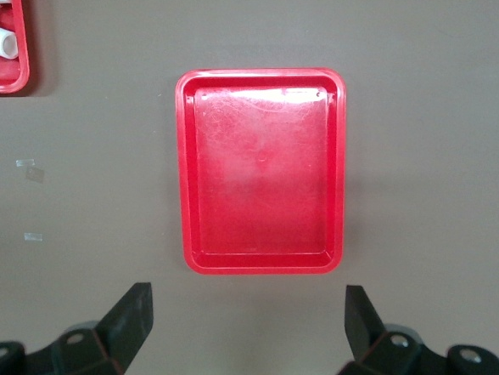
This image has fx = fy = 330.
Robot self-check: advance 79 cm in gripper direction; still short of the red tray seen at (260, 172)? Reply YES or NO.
NO
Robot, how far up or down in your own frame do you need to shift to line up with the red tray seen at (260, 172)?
You need 1.5 cm up.
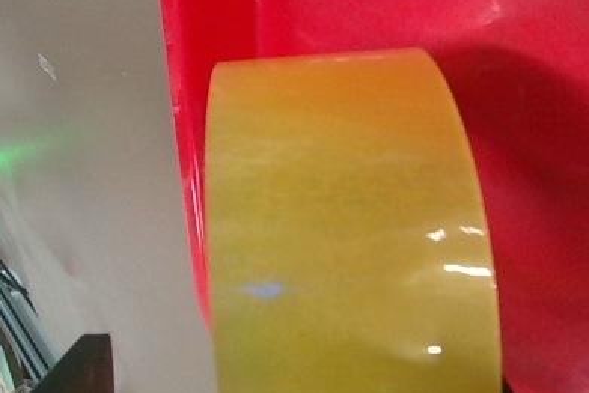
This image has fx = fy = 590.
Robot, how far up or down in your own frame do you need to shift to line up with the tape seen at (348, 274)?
You need 4.2 cm up.
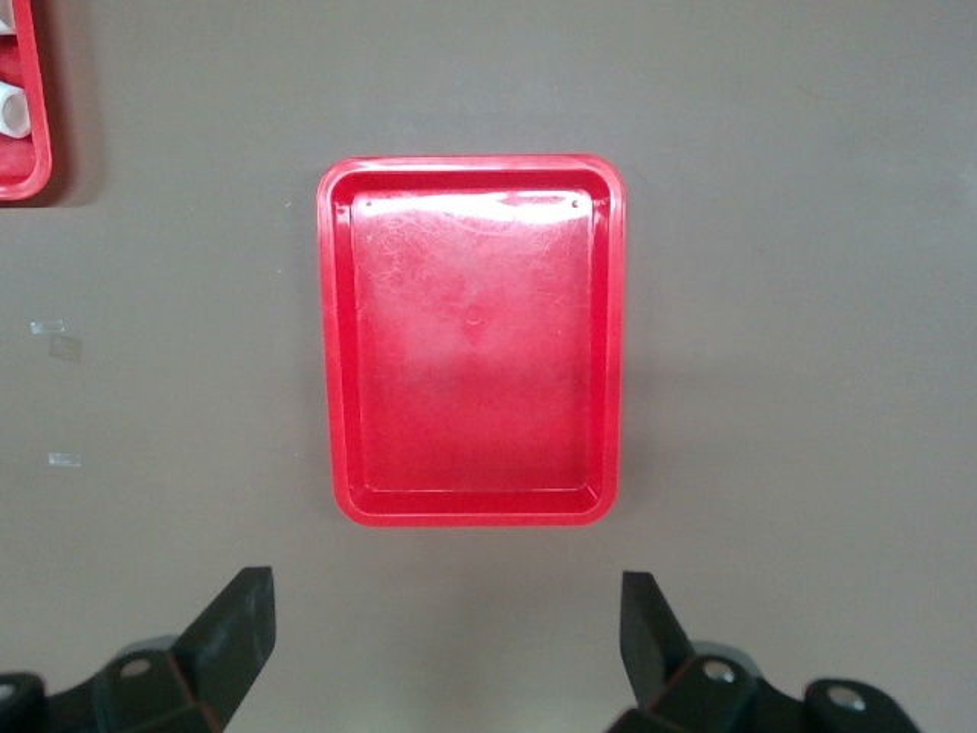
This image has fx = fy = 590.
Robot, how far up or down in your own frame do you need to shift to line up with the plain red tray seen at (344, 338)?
You need 4.4 cm up.
